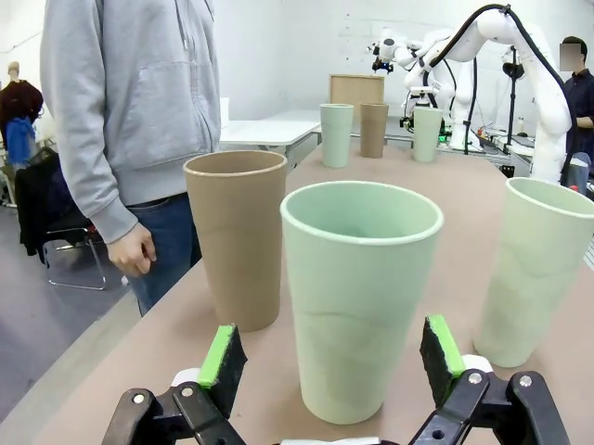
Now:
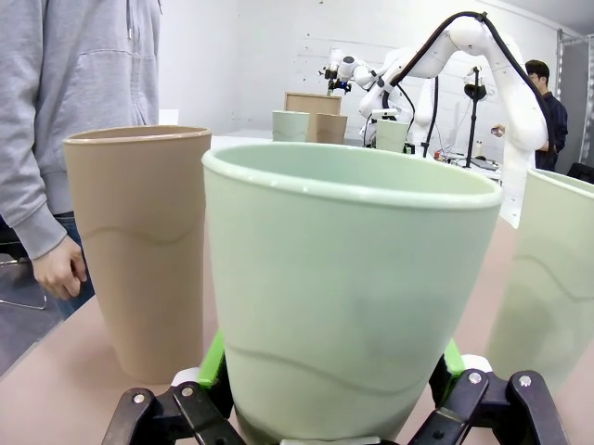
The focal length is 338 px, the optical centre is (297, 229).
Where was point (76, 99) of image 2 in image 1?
[141, 108]
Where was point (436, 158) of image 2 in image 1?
[479, 134]
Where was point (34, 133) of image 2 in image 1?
[104, 139]
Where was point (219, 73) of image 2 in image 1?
[262, 57]
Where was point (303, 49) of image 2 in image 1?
[343, 29]
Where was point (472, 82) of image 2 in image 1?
[510, 60]
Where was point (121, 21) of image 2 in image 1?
[174, 36]
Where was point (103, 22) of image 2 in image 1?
[157, 39]
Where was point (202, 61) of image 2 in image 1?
[245, 47]
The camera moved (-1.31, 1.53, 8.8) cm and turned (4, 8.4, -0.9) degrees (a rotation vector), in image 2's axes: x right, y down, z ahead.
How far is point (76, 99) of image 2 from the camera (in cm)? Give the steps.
In image 1: (141, 108)
Lens distortion: too large to triangulate
Depth by eye: about 41.8 cm
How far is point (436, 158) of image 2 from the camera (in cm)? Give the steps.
In image 1: (479, 134)
Lens distortion: too large to triangulate
Depth by eye: about 247.1 cm
